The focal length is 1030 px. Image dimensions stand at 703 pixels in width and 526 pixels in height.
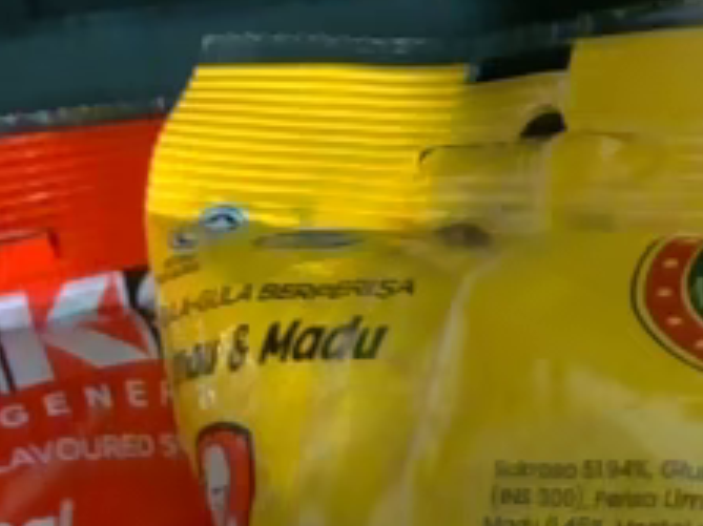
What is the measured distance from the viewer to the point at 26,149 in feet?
0.441

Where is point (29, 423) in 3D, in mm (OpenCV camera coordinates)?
(-38, 19, 123)

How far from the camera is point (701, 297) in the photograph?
3.23 inches

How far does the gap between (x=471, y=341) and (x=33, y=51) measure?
0.343 feet

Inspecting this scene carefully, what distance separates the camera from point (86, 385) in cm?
12.7

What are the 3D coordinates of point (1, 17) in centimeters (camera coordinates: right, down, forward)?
(-5.0, -3.5, 15.2)

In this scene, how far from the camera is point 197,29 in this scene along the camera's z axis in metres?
0.167

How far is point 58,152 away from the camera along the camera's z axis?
0.136 m

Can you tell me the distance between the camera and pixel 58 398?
0.412ft

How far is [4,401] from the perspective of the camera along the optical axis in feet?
0.410

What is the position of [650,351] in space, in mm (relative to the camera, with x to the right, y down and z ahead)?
(23, 7, 79)

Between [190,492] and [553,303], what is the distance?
0.056m

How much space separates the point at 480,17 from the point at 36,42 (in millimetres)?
72

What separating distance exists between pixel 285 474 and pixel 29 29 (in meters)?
0.099

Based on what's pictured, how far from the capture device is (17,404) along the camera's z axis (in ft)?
0.409

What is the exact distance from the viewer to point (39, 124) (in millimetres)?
136

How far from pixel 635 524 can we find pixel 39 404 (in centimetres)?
7.9

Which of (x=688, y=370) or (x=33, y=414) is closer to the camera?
(x=688, y=370)

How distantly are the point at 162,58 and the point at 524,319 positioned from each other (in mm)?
100
